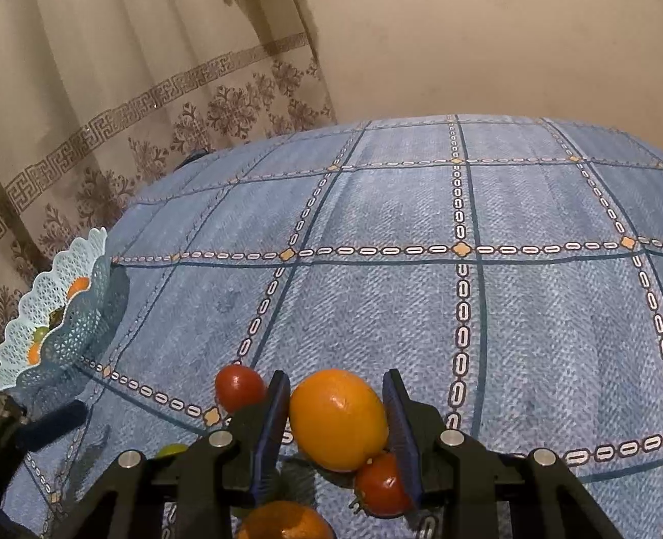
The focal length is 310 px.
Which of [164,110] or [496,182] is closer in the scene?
[496,182]

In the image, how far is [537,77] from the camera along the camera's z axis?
67.2cm

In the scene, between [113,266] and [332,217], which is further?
[113,266]

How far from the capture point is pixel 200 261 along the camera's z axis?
0.266 m

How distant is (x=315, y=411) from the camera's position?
10.4 centimetres

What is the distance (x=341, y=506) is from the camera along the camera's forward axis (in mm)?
107

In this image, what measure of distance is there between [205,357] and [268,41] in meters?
1.032

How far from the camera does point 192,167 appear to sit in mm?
489

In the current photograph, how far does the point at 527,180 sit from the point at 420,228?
115 mm

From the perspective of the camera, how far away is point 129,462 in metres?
0.058

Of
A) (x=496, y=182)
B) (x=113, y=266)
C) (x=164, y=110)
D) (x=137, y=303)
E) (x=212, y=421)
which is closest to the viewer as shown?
(x=212, y=421)

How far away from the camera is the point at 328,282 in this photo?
20.7 cm

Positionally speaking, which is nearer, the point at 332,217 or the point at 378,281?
the point at 378,281

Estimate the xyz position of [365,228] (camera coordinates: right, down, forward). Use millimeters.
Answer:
(26, -31, 234)

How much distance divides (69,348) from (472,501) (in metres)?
0.290

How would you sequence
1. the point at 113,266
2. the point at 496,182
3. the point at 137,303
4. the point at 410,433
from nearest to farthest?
the point at 410,433 < the point at 496,182 < the point at 137,303 < the point at 113,266

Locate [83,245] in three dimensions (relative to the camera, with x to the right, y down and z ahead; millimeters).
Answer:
(-311, -39, 303)

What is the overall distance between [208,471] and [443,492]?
57 millimetres

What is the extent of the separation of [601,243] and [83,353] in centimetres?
44.3

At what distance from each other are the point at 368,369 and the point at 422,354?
29 mm

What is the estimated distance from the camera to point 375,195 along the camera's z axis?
0.864 feet

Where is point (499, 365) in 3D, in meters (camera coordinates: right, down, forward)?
(0.082, 0.045, 0.133)

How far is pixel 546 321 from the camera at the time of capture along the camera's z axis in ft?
0.454
